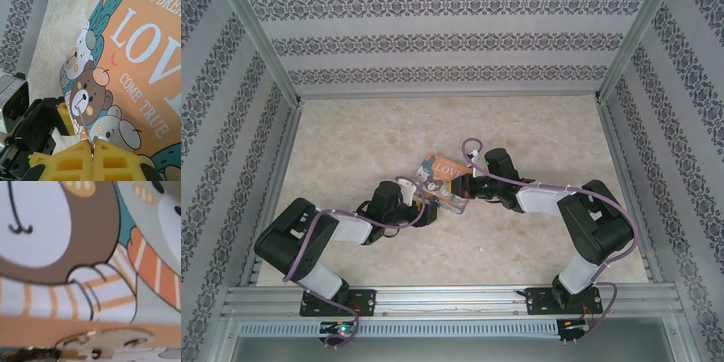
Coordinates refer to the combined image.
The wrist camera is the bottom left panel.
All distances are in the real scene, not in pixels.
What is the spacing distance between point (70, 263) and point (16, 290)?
0.042 feet

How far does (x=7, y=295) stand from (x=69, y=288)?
0.012 meters

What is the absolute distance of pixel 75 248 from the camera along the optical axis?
6.4cm

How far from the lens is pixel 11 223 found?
5.6cm

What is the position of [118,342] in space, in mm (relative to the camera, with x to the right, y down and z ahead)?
(6, 15, 79)

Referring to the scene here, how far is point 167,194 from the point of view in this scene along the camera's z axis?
93 mm

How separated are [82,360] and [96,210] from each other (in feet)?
0.131

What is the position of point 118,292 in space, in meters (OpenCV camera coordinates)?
(0.005, 0.004, 0.066)

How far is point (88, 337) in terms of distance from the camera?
0.230ft

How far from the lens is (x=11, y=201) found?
0.058m

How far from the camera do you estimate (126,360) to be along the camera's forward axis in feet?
0.347

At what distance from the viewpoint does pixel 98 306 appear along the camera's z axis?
0.061 metres

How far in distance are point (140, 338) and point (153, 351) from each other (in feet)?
0.065

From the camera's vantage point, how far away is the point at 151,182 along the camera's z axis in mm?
90

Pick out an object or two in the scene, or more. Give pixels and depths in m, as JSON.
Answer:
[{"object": "illustrated box", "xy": [6, 199], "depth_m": 0.058}]
